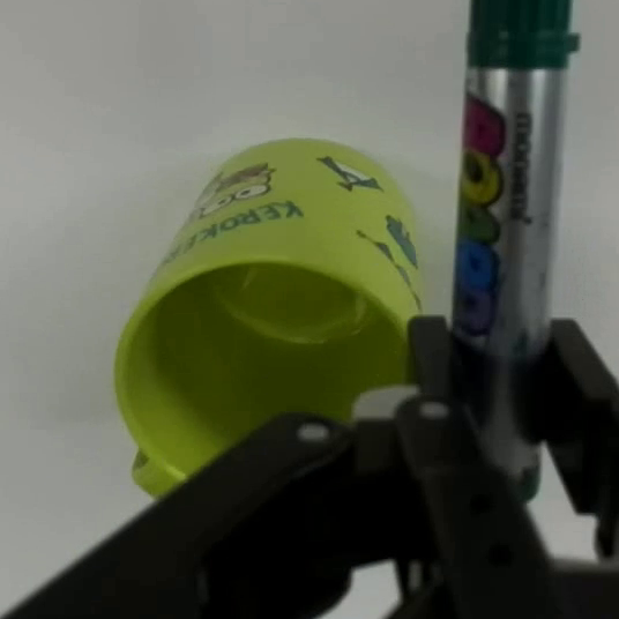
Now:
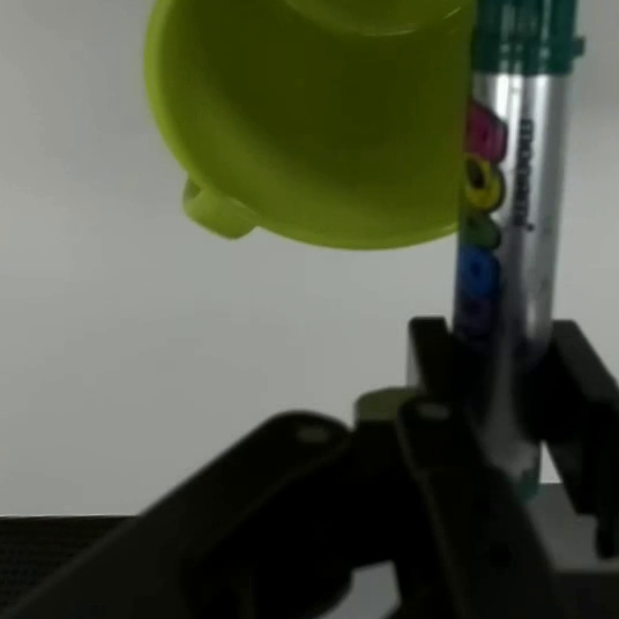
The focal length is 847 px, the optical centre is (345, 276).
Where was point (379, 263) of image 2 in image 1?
hidden
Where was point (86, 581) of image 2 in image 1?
on the gripper
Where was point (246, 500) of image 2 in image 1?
on the gripper
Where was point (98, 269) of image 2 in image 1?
[43, 542]
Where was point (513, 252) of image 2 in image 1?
moved
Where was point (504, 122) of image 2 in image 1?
moved
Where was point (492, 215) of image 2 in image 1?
moved
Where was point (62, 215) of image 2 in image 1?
[19, 488]
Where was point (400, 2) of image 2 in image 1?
[325, 321]
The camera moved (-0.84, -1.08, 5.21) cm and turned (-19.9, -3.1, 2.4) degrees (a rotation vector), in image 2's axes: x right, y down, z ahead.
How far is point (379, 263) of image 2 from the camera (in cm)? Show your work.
Same point in image 1: hidden, so can't triangulate
Estimated depth: about 35.2 cm
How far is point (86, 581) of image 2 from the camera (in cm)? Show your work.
Same point in image 1: it moves with the camera, so can't triangulate
Estimated depth: about 9.2 cm
